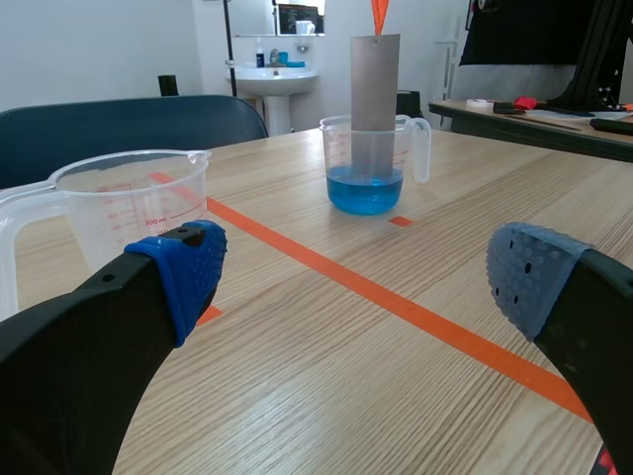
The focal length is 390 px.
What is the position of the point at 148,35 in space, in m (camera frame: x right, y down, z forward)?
(-0.900, -1.103, 2.025)

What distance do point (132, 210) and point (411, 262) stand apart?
20.6 cm

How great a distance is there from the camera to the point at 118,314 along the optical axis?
7.5 cm

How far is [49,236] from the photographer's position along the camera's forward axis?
1.162ft

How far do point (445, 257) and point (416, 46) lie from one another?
90.76 inches

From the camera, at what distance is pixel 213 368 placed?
210 millimetres

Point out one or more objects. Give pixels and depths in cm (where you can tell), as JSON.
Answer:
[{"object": "beaker", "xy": [369, 168]}, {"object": "plate", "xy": [375, 100], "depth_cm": 35.2}]

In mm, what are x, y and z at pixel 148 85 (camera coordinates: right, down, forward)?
(-936, -871, 2112)

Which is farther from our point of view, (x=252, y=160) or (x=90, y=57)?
(x=90, y=57)

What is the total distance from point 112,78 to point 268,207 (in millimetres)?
2064

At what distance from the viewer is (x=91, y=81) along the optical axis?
1.96m

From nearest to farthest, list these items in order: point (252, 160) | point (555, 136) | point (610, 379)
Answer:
point (610, 379) → point (252, 160) → point (555, 136)

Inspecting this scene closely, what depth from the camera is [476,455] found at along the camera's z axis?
165 millimetres

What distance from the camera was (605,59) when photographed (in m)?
0.86

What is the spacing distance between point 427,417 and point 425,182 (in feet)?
1.17

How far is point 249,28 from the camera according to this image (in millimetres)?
2338

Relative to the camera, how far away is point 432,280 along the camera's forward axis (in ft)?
0.95

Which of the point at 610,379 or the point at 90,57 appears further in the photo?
the point at 90,57
